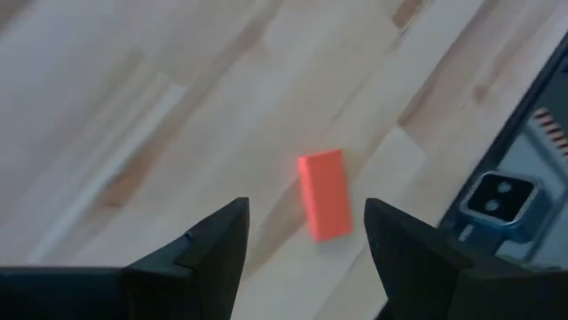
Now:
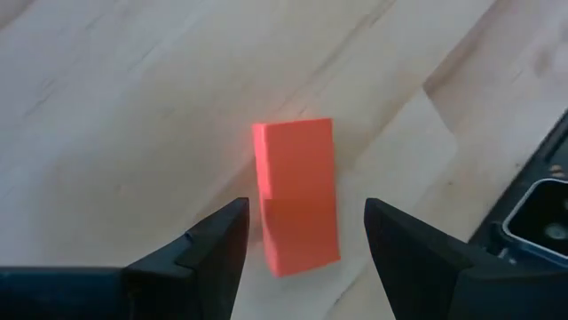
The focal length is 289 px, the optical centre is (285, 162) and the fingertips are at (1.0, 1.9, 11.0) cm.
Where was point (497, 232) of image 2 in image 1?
[458, 211]
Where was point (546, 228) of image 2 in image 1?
[486, 203]
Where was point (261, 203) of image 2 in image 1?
[305, 202]
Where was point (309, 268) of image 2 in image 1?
[335, 236]
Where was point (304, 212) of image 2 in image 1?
[330, 204]
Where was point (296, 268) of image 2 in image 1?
[328, 237]
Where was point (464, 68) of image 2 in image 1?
[425, 104]
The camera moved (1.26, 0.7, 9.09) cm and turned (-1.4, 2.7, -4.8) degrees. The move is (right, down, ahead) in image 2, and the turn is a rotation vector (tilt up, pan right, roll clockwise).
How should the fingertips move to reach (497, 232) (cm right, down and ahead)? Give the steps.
In image 1: (458, 211)
Lens distortion: small
With the camera's turn undone = (458, 211) rotated by (1.4, -2.7, 4.8) degrees = (435, 216)
Parallax in x = 435 − 497 = -62 px
Pixels from centre = 435 − 285 = 150 px
Depth = (focal length × move right − pixels from centre × move ahead) / parallax = (289 × 1.26 − 150 × 9.09) / (-62) = (364.14 − 1363.5) / (-62) = -999.36 / (-62) = 16.1 cm
Right of the camera ≈ 12.0 cm
Down from the camera ≈ 3.9 cm
From the fingertips = (right, down, depth) − fingertips = (12.0, 3.9, 16.1) − (1.0, 1.9, 11.0) = (11.0, 2.0, 5.1) cm
Would closing now pinch that exact spot? no
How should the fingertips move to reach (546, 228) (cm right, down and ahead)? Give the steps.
In image 1: (486, 203)
Lens distortion: small
With the camera's turn undone = (486, 203) rotated by (1.4, -2.7, 4.8) degrees = (462, 210)
Parallax in x = 462 − 546 = -84 px
Pixels from centre = 462 − 285 = 177 px
Depth = (focal length × move right − pixels from centre × move ahead) / parallax = (289 × 1.26 − 177 × 9.09) / (-84) = (364.14 − 1608.93) / (-84) = -1244.79 / (-84) = 14.8 cm
Right of the camera = (x − centre x) × depth / focal length = (546 − 285) × 14.8 / 289 = 13.4 cm
Down from the camera = (y − centre y) × depth / focal length = (228 − 162) × 14.8 / 289 = 3.4 cm
From the fingertips = (right, down, depth) − fingertips = (13.4, 3.4, 14.8) − (1.0, 1.9, 11.0) = (12.4, 1.5, 3.8) cm
Would closing now pinch that exact spot? no
